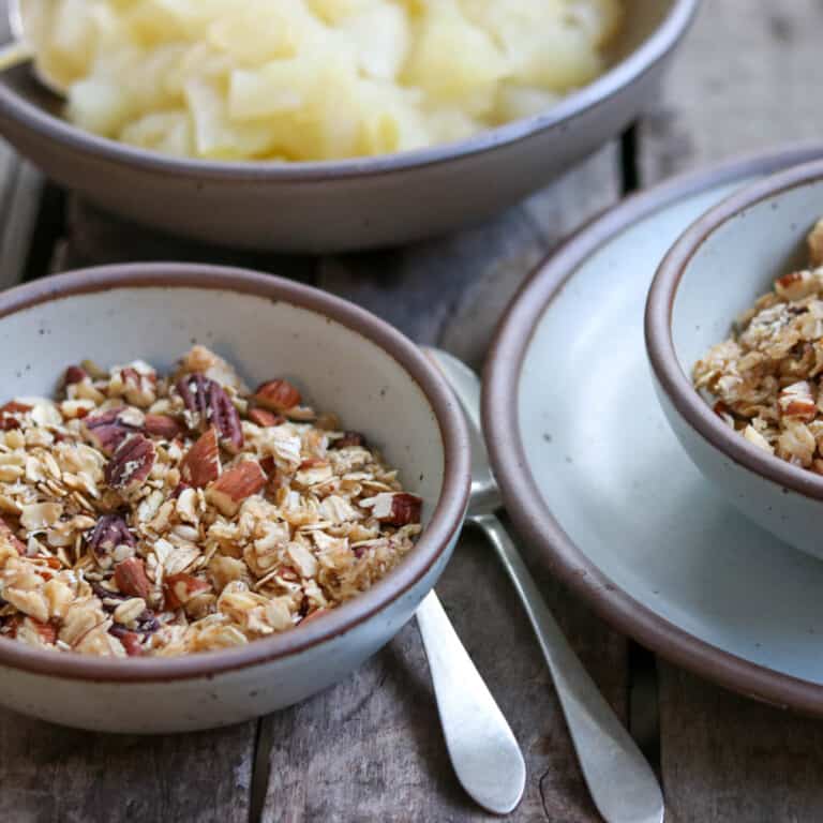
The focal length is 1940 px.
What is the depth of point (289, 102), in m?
0.65
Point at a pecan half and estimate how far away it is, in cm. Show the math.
Location: (211, 408)
Edges: (183, 377), (242, 445)
Apparent size = sqrt((242 - 183)^2 + (445 - 377)^2) = 90 px
Actual size: about 2.6 cm
Depth = focal length * actual size / apparent size = 1940 * 2.6 / 90 = 56.0 cm
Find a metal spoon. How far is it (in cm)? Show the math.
Location: (470, 716)
Edges: (425, 598), (507, 812)
Apparent size = sqrt((507 - 425)^2 + (812 - 598)^2) = 229 px
Actual size: about 6.2 cm
Depth = focal length * actual size / apparent size = 1940 * 6.2 / 229 = 52.5 cm
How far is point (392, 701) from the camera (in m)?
0.54
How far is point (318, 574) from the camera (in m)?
0.53
